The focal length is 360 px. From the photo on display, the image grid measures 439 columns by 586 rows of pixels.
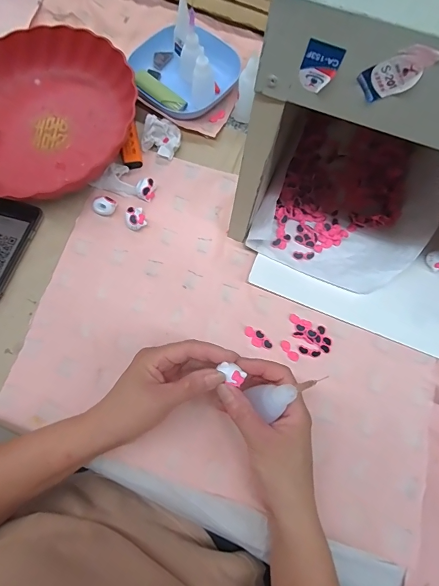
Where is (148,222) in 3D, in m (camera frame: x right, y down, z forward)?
(-0.087, -0.085, 0.431)

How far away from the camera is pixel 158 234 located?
16.97 inches

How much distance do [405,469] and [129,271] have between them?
351 millimetres

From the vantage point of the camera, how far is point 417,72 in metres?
0.19

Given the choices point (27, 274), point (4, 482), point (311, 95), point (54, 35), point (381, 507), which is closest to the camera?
point (311, 95)

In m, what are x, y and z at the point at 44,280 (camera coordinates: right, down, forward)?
(-0.203, -0.015, 0.406)

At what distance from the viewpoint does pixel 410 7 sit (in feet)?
0.57

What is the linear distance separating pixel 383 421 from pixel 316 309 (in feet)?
0.43

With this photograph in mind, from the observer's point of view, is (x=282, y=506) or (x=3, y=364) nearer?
(x=282, y=506)

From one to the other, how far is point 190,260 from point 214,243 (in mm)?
35

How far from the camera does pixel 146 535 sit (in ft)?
1.03

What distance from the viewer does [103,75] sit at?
0.46 m

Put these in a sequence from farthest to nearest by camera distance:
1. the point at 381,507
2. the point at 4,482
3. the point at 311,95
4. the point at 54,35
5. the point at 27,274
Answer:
the point at 54,35 > the point at 27,274 > the point at 381,507 > the point at 4,482 > the point at 311,95

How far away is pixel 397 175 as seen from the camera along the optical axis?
1.461 feet

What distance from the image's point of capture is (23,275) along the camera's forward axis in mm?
405

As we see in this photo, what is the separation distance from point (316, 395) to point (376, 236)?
19.4 centimetres

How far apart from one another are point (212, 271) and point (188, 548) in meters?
0.27

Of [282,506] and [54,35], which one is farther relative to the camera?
[54,35]

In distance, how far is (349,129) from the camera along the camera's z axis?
1.559ft

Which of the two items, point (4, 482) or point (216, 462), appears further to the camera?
point (216, 462)

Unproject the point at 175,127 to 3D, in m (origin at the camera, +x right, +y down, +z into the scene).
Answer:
(-0.059, -0.220, 0.474)

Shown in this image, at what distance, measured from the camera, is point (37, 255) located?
1.357 ft

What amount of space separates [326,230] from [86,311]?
28.8cm
